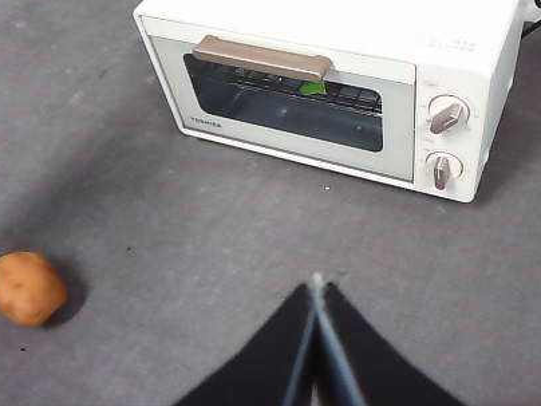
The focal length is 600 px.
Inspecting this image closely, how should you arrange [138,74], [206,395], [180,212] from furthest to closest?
[138,74]
[180,212]
[206,395]

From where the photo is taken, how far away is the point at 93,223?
28.11 inches

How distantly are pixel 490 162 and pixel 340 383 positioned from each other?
2.105ft

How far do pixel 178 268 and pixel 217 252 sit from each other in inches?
1.73

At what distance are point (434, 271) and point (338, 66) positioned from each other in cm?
23.0

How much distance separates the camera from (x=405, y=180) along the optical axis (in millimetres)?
637

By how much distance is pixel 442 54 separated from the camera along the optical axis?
504 mm

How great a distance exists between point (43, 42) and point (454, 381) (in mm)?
775

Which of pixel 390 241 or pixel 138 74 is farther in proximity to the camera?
pixel 138 74

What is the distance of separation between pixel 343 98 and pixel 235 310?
24.1 centimetres

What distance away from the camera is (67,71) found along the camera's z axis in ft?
2.945

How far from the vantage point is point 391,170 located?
0.636m

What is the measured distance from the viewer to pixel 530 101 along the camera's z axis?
732mm

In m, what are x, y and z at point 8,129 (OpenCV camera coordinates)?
(-0.347, -0.099, 0.836)

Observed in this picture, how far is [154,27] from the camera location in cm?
62.5

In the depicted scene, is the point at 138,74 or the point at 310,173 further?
the point at 138,74

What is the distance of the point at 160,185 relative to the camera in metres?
0.734

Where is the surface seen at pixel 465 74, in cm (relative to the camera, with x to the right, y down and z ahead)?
(16.4, -10.8, 49.4)

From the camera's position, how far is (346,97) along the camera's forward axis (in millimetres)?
603

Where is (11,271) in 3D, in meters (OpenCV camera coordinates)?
(-0.253, 0.066, 0.620)

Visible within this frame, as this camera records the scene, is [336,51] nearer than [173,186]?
Yes

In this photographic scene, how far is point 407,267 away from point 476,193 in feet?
0.408

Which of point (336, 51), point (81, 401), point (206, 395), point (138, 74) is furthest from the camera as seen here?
point (138, 74)
